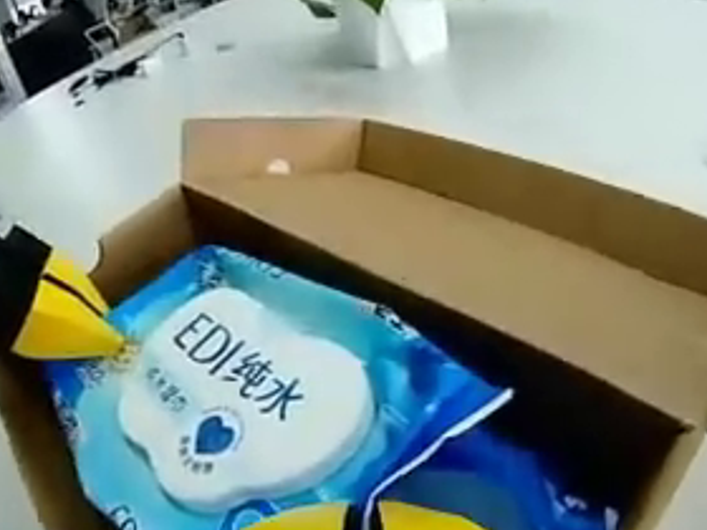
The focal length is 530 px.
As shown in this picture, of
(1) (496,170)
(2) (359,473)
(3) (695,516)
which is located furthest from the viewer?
(1) (496,170)

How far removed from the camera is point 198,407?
0.172 metres

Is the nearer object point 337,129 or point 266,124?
point 266,124

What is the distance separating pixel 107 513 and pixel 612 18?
82.5cm

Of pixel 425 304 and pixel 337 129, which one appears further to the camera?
pixel 337 129

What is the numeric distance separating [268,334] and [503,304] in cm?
8.6

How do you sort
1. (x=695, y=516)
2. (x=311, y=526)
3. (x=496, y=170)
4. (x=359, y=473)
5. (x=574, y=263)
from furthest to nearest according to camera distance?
(x=496, y=170) > (x=574, y=263) > (x=695, y=516) > (x=359, y=473) > (x=311, y=526)

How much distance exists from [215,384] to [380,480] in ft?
0.238

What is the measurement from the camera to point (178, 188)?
30.7 centimetres

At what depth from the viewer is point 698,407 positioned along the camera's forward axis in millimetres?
128

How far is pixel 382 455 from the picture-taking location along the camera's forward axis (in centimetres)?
14.0

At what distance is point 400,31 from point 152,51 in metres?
0.673

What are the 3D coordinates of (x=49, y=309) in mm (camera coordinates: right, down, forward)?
(-119, 17, 183)

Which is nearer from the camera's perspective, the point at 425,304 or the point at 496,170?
the point at 425,304

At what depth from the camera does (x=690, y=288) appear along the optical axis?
0.803 ft

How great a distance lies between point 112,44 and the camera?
481.9 cm

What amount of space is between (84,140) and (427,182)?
0.649 metres

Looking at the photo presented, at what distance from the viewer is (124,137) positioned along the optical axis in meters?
0.710

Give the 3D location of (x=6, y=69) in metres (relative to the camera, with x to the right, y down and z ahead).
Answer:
(-1.356, -0.766, 1.654)

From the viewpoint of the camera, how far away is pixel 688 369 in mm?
154

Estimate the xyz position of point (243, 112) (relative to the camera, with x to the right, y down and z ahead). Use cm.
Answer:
(-13.9, -19.3, 64.3)

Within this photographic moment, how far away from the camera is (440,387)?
0.489 ft

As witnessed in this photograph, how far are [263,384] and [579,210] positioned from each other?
0.211m
